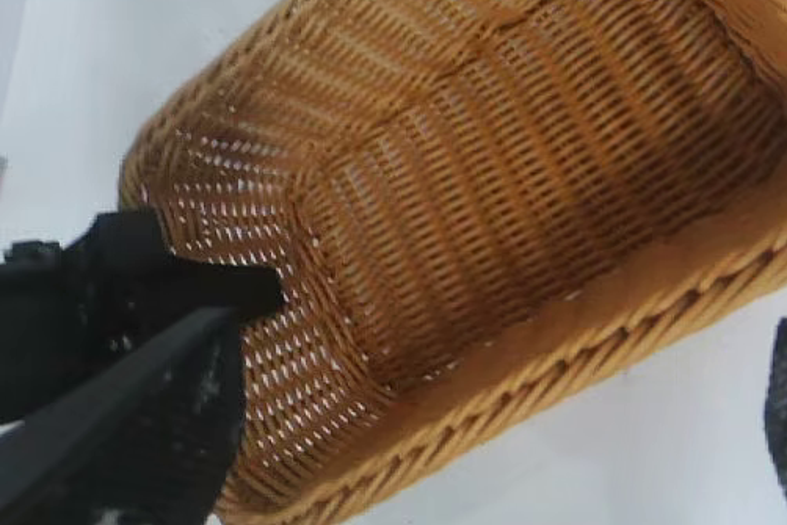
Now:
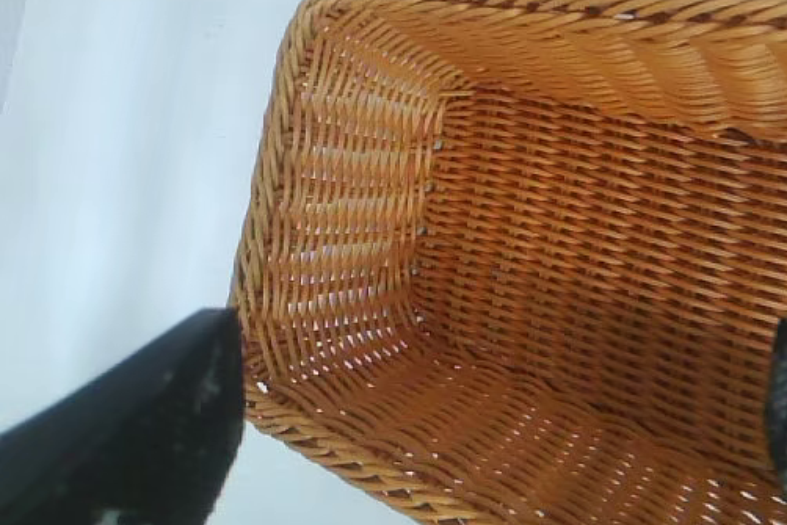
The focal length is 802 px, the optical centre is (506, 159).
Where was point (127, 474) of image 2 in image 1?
on the gripper
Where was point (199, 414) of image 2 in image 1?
on the gripper
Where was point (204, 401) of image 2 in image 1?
on the gripper
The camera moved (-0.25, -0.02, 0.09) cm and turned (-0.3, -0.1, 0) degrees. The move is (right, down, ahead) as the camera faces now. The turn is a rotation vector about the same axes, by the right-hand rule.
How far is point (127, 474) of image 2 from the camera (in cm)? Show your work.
Match in image 1: it moves with the camera, so can't triangulate
Estimated depth ≈ 8.7 cm
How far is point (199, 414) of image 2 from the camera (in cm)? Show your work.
Match in image 1: it moves with the camera, so can't triangulate
Estimated depth ≈ 10.5 cm
